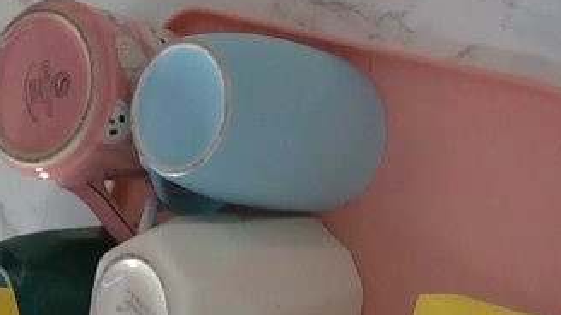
I'm curious, is the blue mug at <264, 122> wider than 10 cm? No.
in the photo, does the blue mug at <264, 122> have to go down or up to get to the dark green mug at <47, 267>? Down.
Which direction must the dark green mug at <47, 267> be moved, horizontally, to be centred in the photograph? Right.
Which direction, right or left, would a robot push the dark green mug at <47, 267> to get it to the blue mug at <264, 122>? Right.
